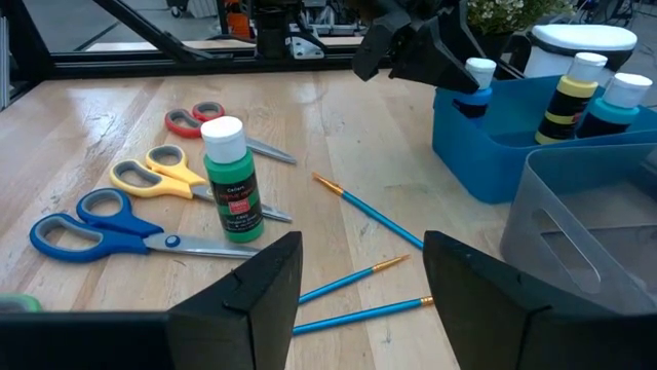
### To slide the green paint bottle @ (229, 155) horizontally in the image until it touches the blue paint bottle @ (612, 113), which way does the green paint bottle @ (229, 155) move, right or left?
right

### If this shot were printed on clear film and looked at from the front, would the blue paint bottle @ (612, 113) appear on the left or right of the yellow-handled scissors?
right

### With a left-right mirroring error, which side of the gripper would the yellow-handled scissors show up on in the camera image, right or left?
right

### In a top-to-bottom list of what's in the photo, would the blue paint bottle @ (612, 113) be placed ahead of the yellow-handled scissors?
yes

